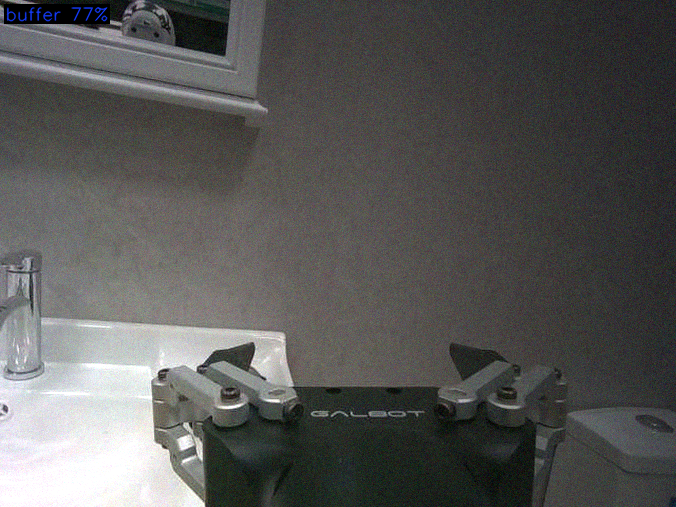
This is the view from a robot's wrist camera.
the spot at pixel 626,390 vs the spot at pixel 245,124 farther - the spot at pixel 626,390
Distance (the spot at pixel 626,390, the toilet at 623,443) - 8.4 in
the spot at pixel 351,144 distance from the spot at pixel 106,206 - 17.0 in
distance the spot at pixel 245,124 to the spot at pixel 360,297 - 15.0 in
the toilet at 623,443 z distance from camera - 32.5 in
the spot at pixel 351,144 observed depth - 29.6 in
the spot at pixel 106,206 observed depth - 26.5 in
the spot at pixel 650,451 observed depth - 32.1 in
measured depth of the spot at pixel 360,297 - 31.8 in
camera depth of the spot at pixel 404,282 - 32.3 in
